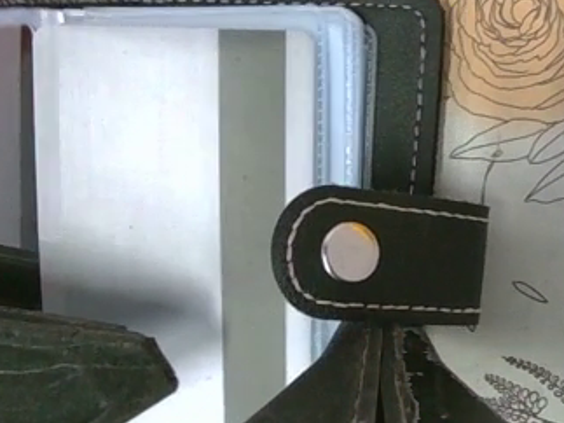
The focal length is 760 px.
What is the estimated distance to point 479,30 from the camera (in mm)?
144

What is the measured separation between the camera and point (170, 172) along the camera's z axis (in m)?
0.163

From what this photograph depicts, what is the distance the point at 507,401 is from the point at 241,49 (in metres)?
0.088

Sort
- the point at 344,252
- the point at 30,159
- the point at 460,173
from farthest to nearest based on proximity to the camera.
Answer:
the point at 30,159 > the point at 460,173 > the point at 344,252

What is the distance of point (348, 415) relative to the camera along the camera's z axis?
8.6 cm

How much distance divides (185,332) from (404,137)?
0.200 feet

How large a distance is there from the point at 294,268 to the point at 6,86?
111 millimetres

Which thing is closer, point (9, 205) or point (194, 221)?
point (194, 221)

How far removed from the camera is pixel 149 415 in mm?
167

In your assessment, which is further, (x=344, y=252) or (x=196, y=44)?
(x=196, y=44)

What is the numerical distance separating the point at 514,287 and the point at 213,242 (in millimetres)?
62

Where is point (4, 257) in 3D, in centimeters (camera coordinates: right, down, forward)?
(-5.5, 0.9, 16.1)

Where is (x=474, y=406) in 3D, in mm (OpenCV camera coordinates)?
(23, 23, 88)

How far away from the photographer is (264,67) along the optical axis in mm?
155

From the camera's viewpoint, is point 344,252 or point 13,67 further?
point 13,67

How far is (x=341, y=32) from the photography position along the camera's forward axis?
14.9 cm

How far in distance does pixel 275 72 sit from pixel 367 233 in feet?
0.150

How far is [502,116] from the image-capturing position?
14.2 cm

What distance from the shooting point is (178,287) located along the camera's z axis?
16.2cm

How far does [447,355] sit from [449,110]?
0.161ft

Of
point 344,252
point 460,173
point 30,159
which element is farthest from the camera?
point 30,159

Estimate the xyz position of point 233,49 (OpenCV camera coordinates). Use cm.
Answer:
(-0.9, -3.3, 15.7)

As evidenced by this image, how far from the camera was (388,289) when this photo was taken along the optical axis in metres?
0.125
